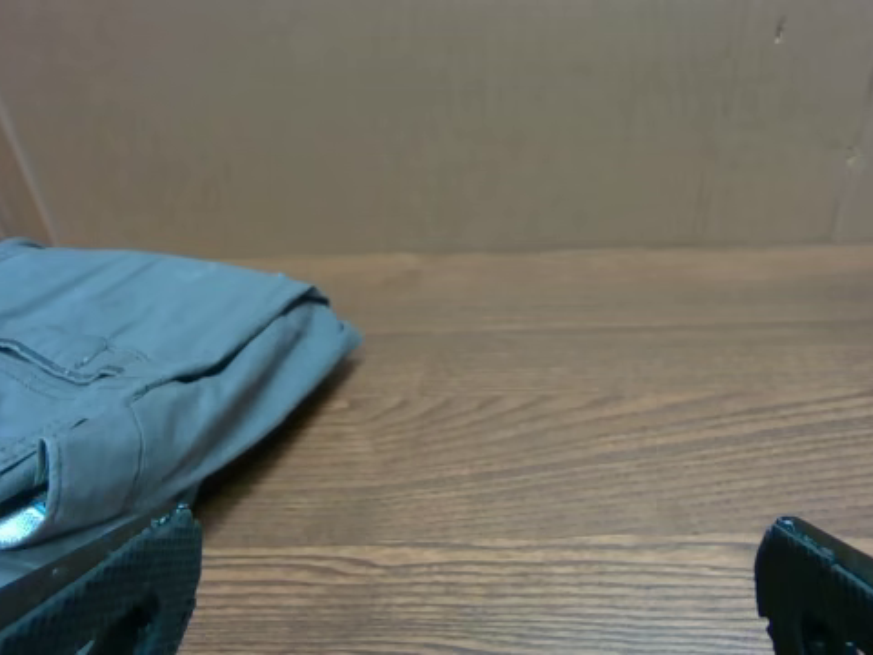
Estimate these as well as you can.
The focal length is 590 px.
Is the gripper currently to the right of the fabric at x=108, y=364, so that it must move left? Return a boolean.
true

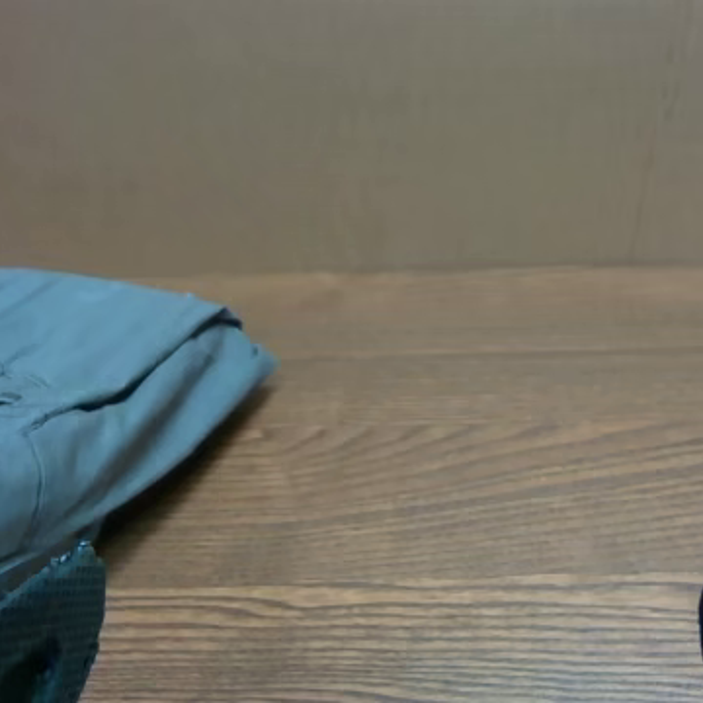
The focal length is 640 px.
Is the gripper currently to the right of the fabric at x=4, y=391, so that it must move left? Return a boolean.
true

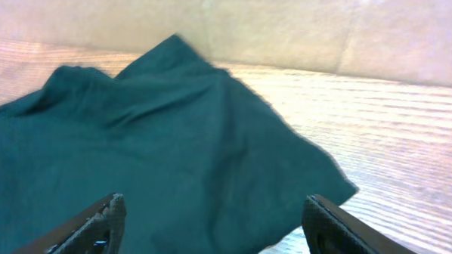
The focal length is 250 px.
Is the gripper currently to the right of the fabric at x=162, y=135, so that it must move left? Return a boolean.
true

